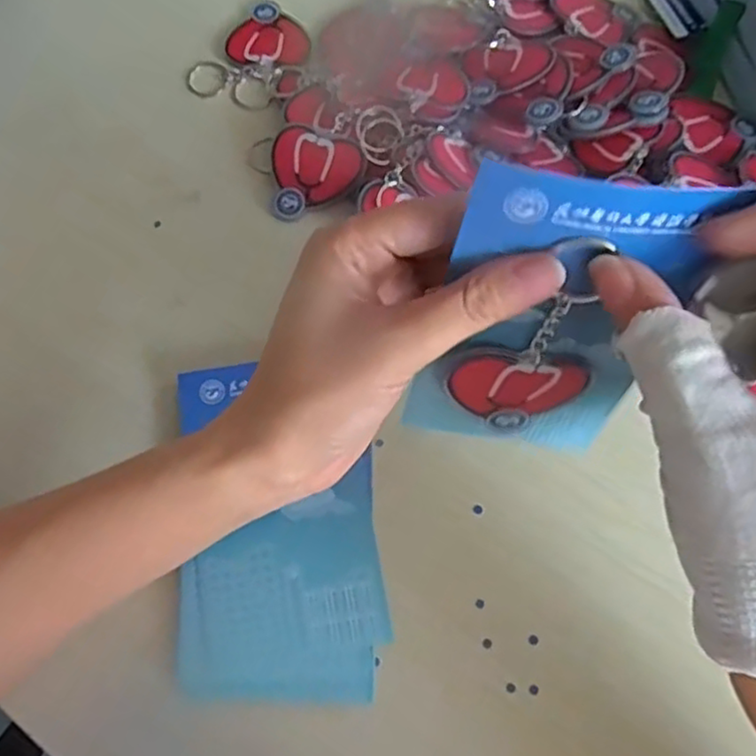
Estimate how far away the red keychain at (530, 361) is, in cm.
23.8
